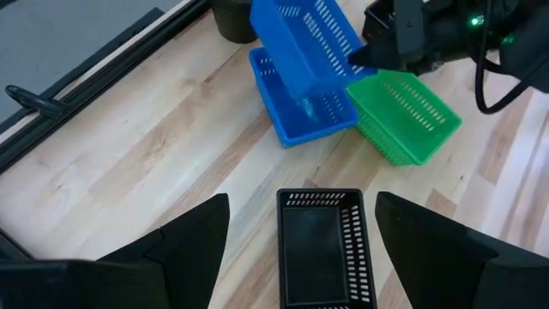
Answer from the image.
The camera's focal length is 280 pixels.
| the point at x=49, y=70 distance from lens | 1.32 meters |
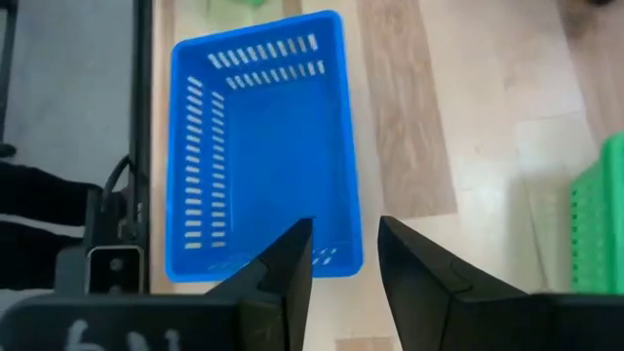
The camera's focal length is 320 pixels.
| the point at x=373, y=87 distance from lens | 0.24 meters |
